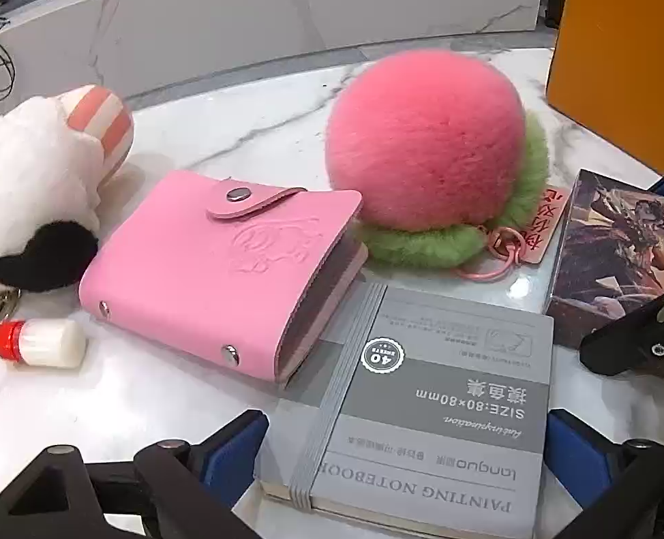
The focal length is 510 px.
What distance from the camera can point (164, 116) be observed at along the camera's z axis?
12.66 inches

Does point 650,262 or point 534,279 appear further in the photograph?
point 534,279

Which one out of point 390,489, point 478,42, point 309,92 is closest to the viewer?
point 390,489

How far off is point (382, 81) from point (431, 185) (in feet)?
0.15

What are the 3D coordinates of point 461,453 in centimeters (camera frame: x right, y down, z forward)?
(3.7, 5.3, 13.7)

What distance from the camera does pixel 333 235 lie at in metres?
0.17

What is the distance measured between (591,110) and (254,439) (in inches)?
10.58

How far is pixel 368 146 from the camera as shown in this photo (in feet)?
0.58

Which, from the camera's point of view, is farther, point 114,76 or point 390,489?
point 114,76

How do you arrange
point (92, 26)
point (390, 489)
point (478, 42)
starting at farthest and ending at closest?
point (478, 42), point (92, 26), point (390, 489)

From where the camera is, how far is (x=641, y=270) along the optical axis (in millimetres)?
170

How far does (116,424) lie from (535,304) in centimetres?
17.2

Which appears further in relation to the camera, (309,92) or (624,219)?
(309,92)

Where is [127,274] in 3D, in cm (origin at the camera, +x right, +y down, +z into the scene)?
(-8.1, 0.1, 18.9)

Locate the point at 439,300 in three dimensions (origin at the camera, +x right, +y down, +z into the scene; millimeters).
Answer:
(38, 11, 176)

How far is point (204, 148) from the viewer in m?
0.29

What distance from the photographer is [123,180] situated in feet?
0.90

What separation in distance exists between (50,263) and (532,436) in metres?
0.20

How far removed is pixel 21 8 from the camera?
3.604 ft

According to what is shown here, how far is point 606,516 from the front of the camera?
0.215ft

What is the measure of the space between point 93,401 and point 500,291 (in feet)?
0.56

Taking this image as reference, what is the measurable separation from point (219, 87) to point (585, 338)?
1240mm

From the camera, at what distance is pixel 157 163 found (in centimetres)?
28.2
